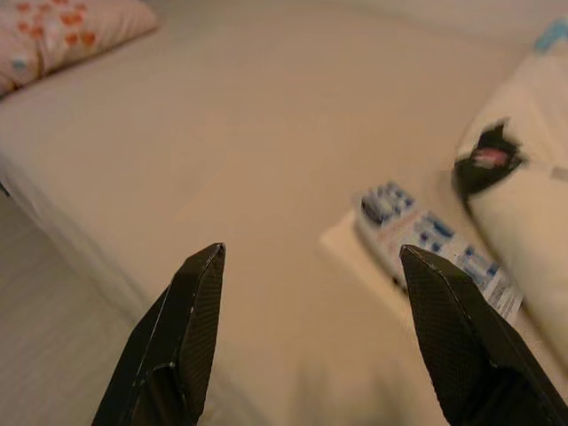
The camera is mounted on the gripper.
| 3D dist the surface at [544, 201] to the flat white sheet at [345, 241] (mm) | 198 |
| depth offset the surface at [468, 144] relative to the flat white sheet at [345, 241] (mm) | 84 |
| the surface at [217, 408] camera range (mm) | 356 |
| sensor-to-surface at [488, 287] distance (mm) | 368 |
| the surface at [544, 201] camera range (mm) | 357 |
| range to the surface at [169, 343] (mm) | 70 |
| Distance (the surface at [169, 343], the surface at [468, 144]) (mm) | 508 |
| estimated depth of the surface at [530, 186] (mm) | 368 |
